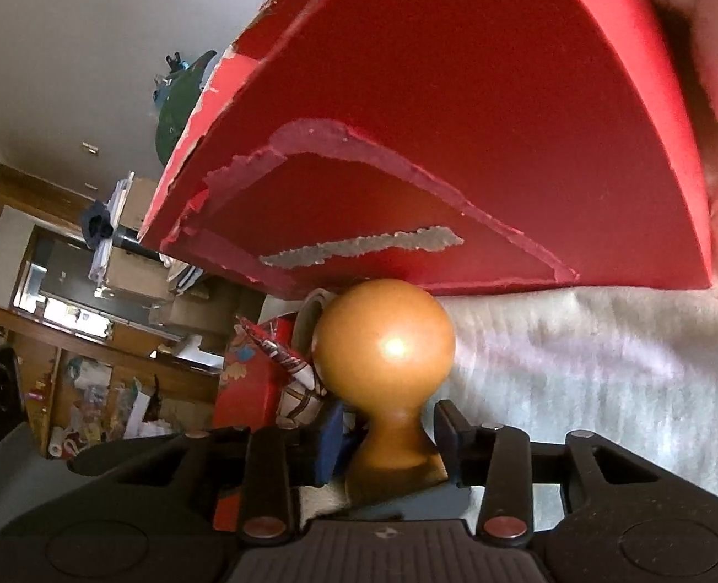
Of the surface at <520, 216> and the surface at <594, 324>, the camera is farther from the surface at <594, 324>.
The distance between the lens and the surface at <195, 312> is 50 inches.
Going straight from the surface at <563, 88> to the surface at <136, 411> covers 97 inches.
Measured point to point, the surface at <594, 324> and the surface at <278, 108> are 5 inches apart.
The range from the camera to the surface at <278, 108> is 3 inches.
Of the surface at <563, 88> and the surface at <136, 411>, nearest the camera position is the surface at <563, 88>.
